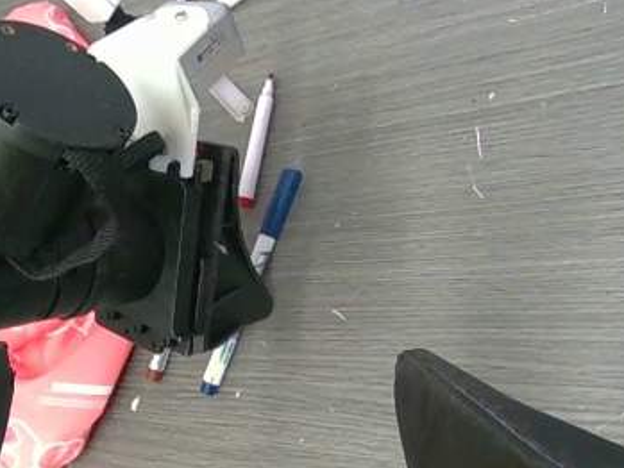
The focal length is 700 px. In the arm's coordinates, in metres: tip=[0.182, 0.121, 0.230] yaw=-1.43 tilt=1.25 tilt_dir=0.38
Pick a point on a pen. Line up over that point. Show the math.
Pen: at (288, 181)
Spot straight below the gripper: (494, 431)
Gap right in the picture ≈ -0.096 m
Gap up in the picture ≈ 0.148 m
Picture right, in the arm's axes = (cos(yaw), sin(yaw)) = (cos(-1.43), sin(-1.43)) = (0.140, -0.990)
Picture up, in the arm's axes = (-sin(yaw), cos(yaw)) = (0.990, 0.140)
Move = gap right · picture right + gap up · picture up = -0.096 · (0.140, -0.990) + 0.148 · (0.990, 0.140) = (0.133, 0.116) m
Goal = tip + move = (0.182, 0.121) + (0.133, 0.116) = (0.315, 0.237) m
Distance to move = √(0.133² + 0.116²) = 0.176 m
Lined up already (within 0.02 m)? 0.176 ≥ 0.02, so no
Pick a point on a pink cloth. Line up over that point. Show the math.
Pink cloth: at (67, 363)
Spot straight below the gripper: (494, 431)
Gap right in the picture ≈ -0.252 m
Gap up in the picture ≈ 0.055 m
Picture right, in the arm's axes = (cos(yaw), sin(yaw)) = (cos(-1.43), sin(-1.43)) = (0.140, -0.990)
Picture up, in the arm's axes = (-sin(yaw), cos(yaw)) = (0.990, 0.140)
Move = gap right · picture right + gap up · picture up = -0.252 · (0.140, -0.990) + 0.055 · (0.990, 0.140) = (0.019, 0.257) m
Goal = tip + move = (0.182, 0.121) + (0.019, 0.257) = (0.201, 0.378) m
Distance to move = √(0.019² + 0.257²) = 0.258 m
Lined up already (within 0.02 m)? 0.258 ≥ 0.02, so no
